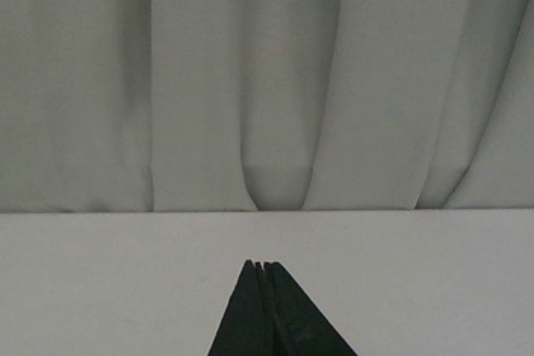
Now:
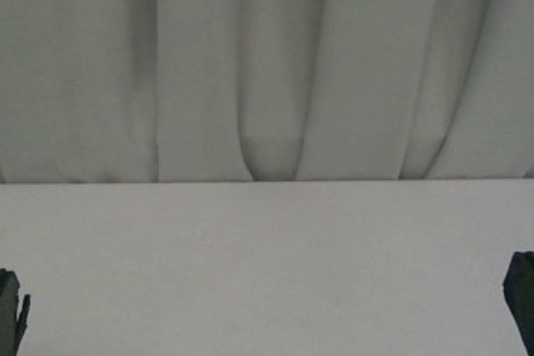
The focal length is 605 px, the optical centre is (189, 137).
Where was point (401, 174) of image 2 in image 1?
[418, 204]
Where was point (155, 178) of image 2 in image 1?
[149, 207]
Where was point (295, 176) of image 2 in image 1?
[303, 205]
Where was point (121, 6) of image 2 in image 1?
[111, 25]
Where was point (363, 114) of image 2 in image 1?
[380, 142]
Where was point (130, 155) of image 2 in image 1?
[123, 183]
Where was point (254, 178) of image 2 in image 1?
[258, 207]
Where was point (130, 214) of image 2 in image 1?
[122, 249]
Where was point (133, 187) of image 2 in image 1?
[126, 217]
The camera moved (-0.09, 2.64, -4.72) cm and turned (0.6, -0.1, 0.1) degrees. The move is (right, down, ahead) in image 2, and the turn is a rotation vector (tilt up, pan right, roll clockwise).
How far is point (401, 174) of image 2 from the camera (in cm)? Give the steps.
In image 1: (418, 204)
Lens distortion: small
Without the rotation = (418, 204) rotated by (-0.6, 0.1, -0.1) degrees = (420, 210)
Parallax in y = 210 − 174 = 36 px
Pixels from centre = 210 − 137 = 73 px
Depth = (focal length × move down − pixels from centre × move ahead) / parallax = (605 × 2.64 − 73 × (-4.72)) / 36 = (1597.2 − (-344.56)) / 36 = 1941.76 / 36 = 53.9 cm
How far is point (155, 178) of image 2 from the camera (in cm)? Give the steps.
In image 1: (149, 207)
Lens distortion: small
Without the rotation = (149, 207) rotated by (-0.6, 0.1, -0.1) degrees = (150, 213)
Parallax in y = 213 − 178 = 35 px
Pixels from centre = 213 − 137 = 76 px
Depth = (focal length × move down − pixels from centre × move ahead) / parallax = (605 × 2.64 − 76 × (-4.72)) / 35 = (1597.2 − (-358.72)) / 35 = 1955.92 / 35 = 55.9 cm
